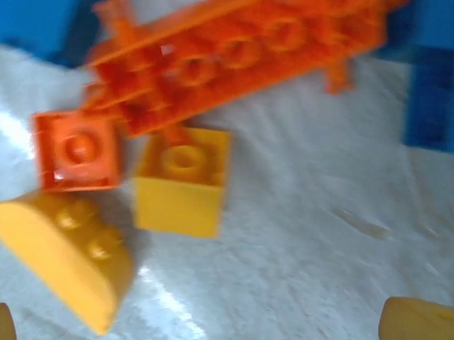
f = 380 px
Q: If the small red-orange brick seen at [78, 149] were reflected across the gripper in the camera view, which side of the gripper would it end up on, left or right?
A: Right
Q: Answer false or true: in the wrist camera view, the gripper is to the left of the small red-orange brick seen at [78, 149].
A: False
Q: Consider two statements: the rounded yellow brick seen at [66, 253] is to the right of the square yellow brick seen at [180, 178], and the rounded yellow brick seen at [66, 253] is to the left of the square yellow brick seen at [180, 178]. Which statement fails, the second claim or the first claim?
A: The first claim
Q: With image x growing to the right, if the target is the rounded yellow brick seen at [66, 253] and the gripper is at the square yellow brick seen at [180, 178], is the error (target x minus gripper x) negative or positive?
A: Negative
